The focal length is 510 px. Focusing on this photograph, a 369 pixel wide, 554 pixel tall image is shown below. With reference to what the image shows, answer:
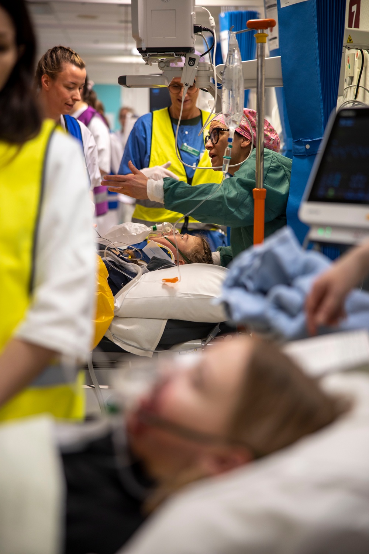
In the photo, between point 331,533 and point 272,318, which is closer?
point 331,533

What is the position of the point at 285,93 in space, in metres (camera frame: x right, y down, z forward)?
(0.46, -0.85, 2.35)

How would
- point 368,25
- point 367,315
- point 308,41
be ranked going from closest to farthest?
point 367,315 → point 308,41 → point 368,25

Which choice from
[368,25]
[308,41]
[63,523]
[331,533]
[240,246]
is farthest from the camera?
[368,25]

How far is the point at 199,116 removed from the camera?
3.66 meters

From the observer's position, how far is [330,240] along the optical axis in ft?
4.07

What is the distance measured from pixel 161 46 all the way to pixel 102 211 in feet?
9.62

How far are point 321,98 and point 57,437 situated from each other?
1.90 m

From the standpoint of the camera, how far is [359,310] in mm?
1046

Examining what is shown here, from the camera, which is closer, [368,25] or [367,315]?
[367,315]

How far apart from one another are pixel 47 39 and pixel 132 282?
8.64 m

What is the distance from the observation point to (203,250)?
282 cm

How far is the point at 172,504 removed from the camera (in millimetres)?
750

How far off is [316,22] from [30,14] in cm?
156

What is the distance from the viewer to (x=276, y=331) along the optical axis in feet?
3.48

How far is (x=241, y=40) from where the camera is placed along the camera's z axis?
15.3 feet

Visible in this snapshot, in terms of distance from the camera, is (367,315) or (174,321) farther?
(174,321)

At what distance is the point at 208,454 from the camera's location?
84 cm

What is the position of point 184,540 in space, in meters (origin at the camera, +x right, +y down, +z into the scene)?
(0.00, 0.36, 0.70)

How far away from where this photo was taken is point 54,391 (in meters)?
1.04

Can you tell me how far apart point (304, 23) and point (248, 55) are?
8.98ft

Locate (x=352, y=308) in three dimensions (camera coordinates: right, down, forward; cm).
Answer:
(34, 6, 105)

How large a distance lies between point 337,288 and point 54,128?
649 millimetres
